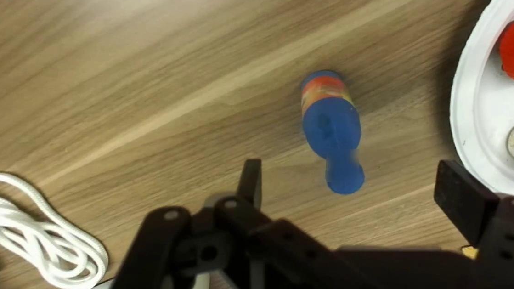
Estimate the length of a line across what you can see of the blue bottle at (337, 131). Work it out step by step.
True span: about 3.1 cm
Edges: (305, 137), (361, 128)
Span in the image = sqrt((361 - 305)^2 + (137 - 128)^2) = 57 px
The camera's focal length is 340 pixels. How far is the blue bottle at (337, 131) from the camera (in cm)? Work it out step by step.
Distance from the camera = focal length * true span / span in the image = 340 * 3.1 / 57 = 18.5 cm
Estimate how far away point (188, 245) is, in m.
0.11
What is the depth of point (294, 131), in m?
0.27
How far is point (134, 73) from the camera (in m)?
0.24
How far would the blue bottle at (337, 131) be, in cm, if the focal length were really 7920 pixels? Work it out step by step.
Distance from the camera = focal length * true span / span in the image = 7920 * 3.1 / 57 = 430.7 cm
